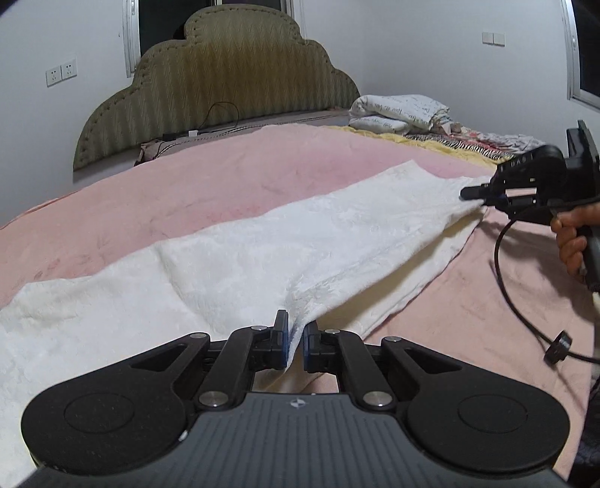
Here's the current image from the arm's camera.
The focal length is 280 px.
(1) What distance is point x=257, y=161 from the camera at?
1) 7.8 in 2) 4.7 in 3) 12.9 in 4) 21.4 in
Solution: 4) 21.4 in
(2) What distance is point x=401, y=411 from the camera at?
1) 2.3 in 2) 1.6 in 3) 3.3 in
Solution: 1) 2.3 in
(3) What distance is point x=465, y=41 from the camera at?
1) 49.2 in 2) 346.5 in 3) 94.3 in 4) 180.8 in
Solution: 1) 49.2 in
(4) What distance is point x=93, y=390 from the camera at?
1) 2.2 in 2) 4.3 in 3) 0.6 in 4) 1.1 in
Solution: 1) 2.2 in
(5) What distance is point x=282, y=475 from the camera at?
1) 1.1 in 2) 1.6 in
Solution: 2) 1.6 in
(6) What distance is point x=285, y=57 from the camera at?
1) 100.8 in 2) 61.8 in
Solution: 2) 61.8 in
